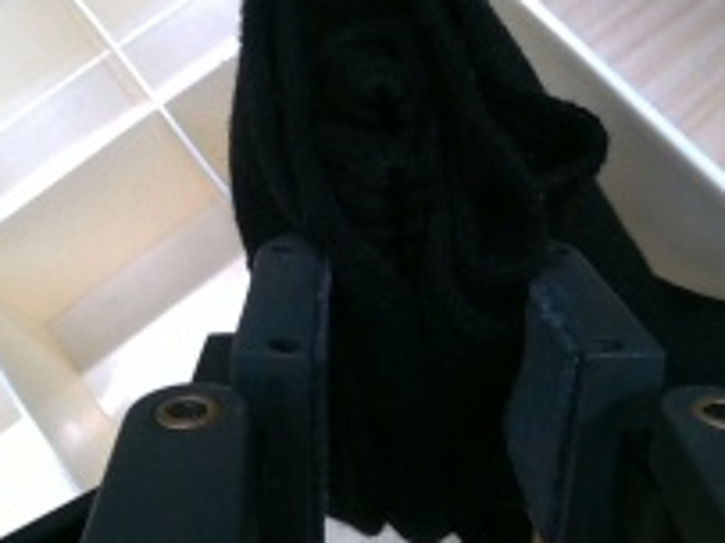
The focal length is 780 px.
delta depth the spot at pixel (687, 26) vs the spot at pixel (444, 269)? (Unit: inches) 4.9 in
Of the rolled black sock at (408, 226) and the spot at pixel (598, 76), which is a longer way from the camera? the spot at pixel (598, 76)
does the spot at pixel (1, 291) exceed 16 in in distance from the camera no
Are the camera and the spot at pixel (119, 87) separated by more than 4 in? yes
